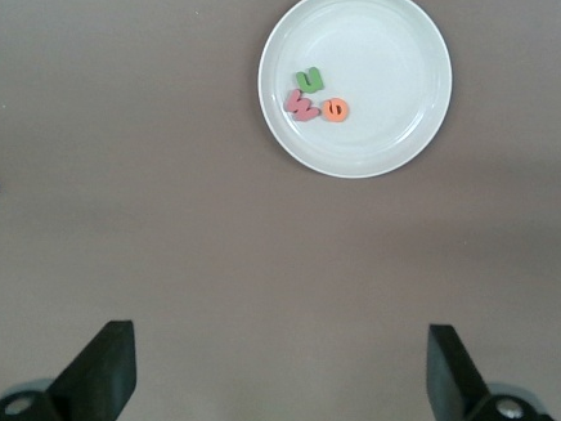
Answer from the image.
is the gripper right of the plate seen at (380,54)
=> No
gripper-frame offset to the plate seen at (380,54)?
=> 7.9 cm to the right, 12.1 cm up, 37.4 cm forward
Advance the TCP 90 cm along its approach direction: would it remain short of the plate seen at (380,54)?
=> No
